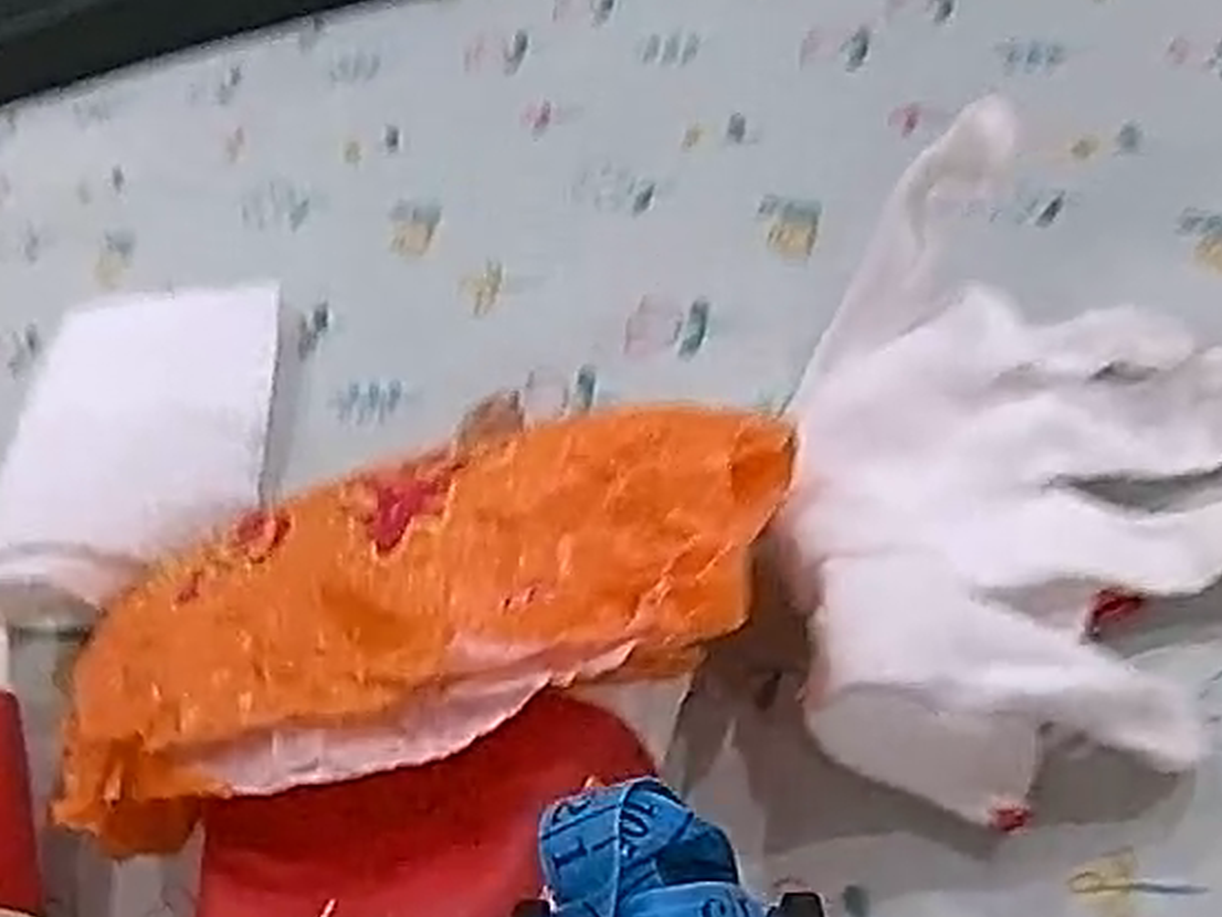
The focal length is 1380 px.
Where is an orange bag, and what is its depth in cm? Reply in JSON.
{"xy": [593, 546], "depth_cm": 21.0}
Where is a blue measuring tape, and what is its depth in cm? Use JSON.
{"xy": [655, 904], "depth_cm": 11.9}
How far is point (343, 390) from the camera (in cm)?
31.2
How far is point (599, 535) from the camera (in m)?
0.211
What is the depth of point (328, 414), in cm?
30.9
